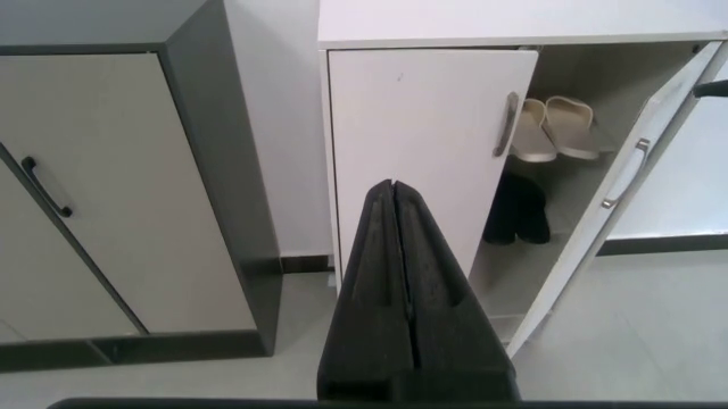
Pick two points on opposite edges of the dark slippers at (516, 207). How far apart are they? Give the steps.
True size ≈ 13.7 cm
Edge pixels: (516, 175), (516, 238)
Size in pixels = 238 - 175 = 63 px
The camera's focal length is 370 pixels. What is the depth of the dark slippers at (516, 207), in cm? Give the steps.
Distance = focal length * true size / size in pixels = 370 * 13.7 / 63 = 80.5 cm
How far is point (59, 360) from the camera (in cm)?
97.1
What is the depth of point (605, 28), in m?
0.52
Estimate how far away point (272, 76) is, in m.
0.78
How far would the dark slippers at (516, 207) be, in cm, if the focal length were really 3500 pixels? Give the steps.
Distance = focal length * true size / size in pixels = 3500 * 13.7 / 63 = 761.1 cm
